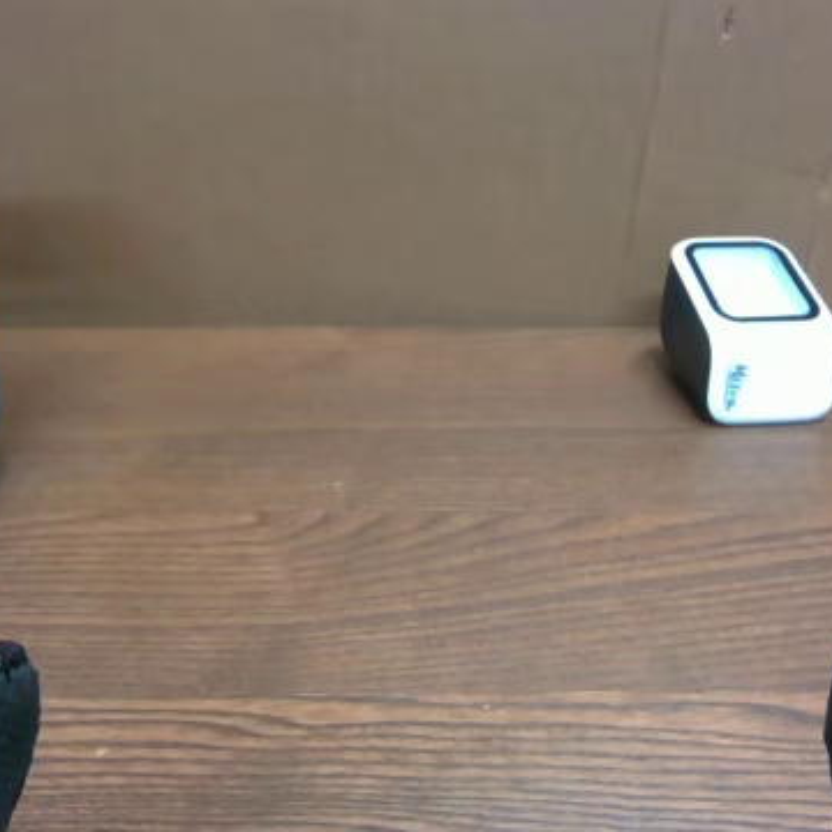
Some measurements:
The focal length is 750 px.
(1) Distance of the scanner from the gripper fingertips?
Solution: 41.8 centimeters
